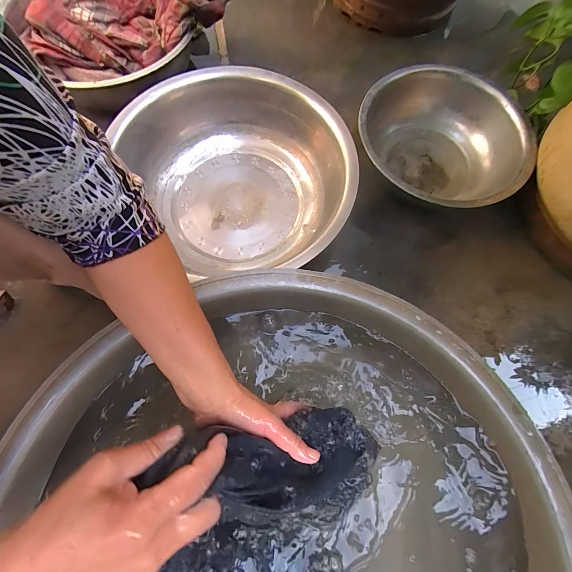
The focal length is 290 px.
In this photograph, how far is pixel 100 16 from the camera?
0.57 meters

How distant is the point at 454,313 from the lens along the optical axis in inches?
20.65

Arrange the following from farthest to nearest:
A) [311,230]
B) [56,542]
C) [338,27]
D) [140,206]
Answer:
[338,27] → [311,230] → [140,206] → [56,542]

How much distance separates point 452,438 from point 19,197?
46.8 centimetres

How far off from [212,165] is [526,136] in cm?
58.9

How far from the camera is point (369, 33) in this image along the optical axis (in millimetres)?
676

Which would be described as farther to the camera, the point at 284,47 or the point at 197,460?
the point at 284,47

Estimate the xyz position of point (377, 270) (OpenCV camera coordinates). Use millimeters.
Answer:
(176, -30, 555)

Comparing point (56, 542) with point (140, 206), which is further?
point (140, 206)

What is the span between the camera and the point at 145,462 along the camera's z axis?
0.682ft

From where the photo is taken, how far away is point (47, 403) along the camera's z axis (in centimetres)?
31.2

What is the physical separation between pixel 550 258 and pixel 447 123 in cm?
33.2

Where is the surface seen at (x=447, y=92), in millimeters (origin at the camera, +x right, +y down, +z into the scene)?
(324, -387, 579)

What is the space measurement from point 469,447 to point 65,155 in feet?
1.56

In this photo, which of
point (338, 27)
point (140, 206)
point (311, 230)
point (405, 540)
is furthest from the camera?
point (338, 27)

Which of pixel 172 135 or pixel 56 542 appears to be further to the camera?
pixel 172 135

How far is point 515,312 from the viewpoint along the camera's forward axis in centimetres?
51.9

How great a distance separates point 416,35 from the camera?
691mm

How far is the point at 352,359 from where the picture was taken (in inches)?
14.74

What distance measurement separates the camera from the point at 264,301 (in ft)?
1.24

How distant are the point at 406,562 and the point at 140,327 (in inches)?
14.76

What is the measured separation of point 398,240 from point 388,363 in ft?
0.94

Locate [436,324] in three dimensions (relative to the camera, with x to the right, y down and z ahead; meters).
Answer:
(0.182, 0.046, 0.348)
